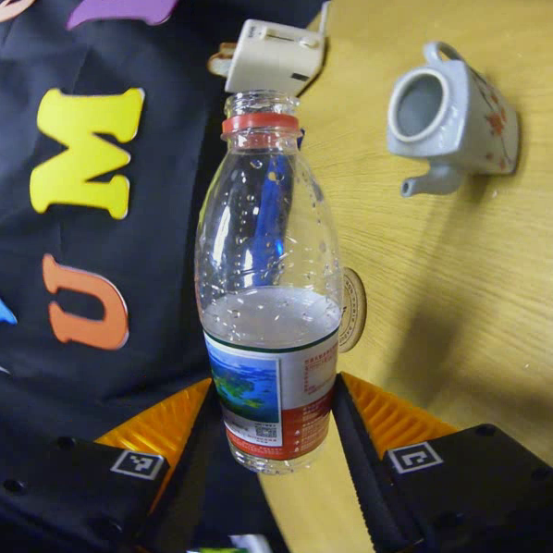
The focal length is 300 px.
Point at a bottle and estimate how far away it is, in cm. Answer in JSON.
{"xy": [268, 264], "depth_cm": 9.9}
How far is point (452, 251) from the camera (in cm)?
15.9
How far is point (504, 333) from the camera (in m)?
0.112
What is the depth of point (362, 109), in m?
0.281
